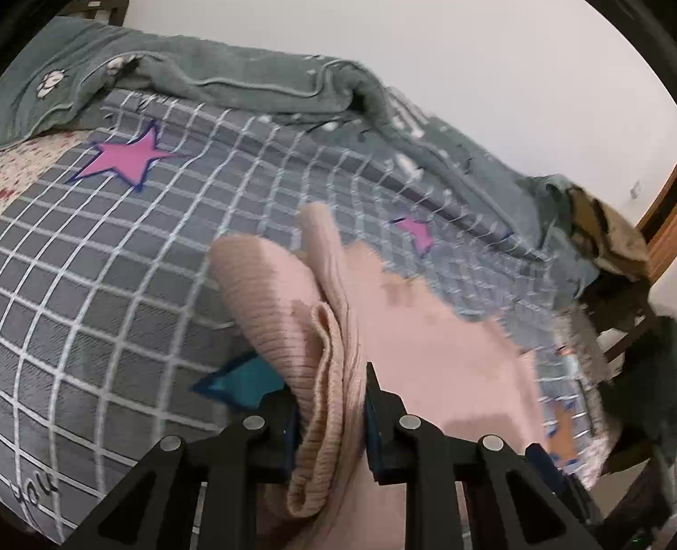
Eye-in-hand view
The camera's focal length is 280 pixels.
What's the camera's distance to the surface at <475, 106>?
I'd estimate 69.3 cm.

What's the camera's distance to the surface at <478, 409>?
I'd estimate 21.6 cm.

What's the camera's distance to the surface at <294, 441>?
I'd estimate 7.4 cm.

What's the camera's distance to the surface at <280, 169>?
I'd estimate 40.7 cm.

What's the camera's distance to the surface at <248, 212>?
I'd estimate 30.5 cm.

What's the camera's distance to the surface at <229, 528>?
I'd estimate 3.5 cm.

